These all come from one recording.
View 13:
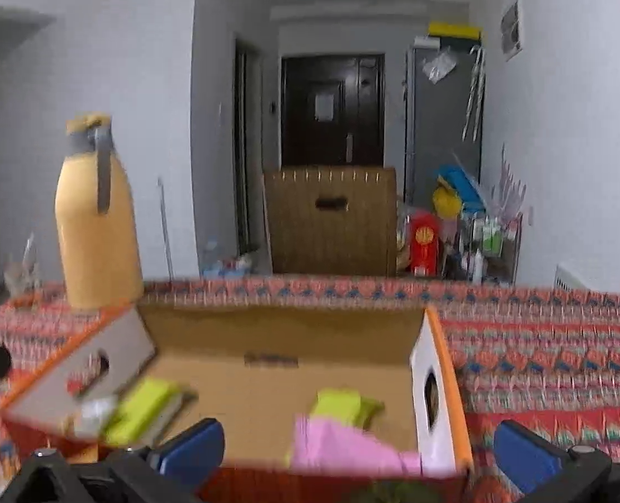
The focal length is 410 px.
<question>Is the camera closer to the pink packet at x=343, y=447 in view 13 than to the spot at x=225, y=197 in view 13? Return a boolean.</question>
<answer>true</answer>
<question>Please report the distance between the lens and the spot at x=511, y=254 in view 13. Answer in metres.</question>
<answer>1.94</answer>
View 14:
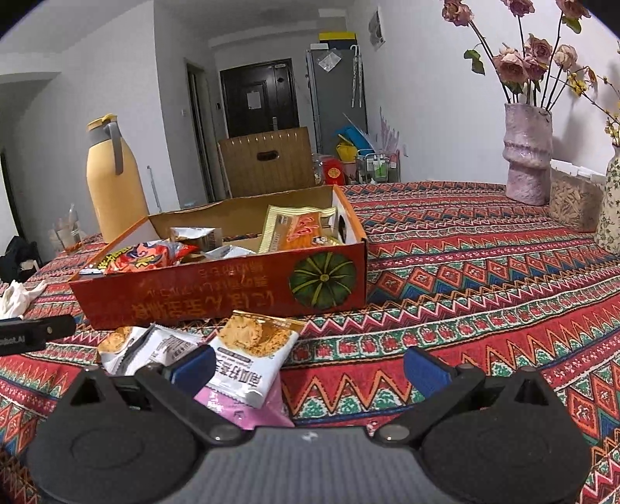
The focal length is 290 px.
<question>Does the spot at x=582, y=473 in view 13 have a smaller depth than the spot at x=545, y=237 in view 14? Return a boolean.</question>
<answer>true</answer>
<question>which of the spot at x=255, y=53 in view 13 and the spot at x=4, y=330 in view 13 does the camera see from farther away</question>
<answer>spot at x=255, y=53 in view 13</answer>
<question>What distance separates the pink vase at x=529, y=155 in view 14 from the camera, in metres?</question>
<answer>0.46</answer>
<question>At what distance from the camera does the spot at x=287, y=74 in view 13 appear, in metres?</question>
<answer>4.67</answer>
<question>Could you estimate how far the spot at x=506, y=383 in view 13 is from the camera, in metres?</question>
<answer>0.36</answer>
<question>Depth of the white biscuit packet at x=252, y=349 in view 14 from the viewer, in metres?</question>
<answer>0.19</answer>
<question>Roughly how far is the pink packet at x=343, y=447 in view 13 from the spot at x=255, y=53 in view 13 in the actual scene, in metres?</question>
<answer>4.28</answer>
